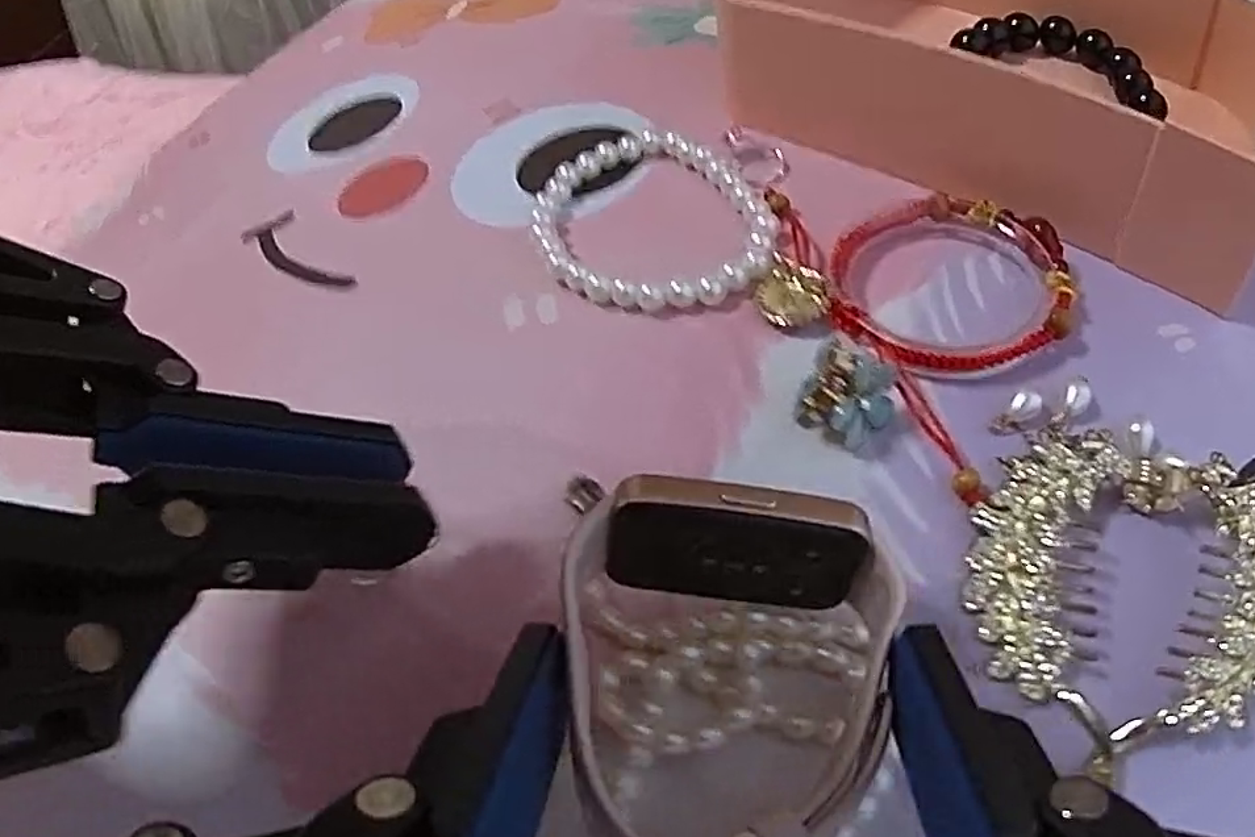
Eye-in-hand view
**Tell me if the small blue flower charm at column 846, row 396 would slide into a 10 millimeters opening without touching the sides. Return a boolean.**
False

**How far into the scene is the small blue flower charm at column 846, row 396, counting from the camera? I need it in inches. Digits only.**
6.8

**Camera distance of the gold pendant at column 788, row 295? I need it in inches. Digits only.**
7.7

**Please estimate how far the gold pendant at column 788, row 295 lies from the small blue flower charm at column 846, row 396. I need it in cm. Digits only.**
3.7

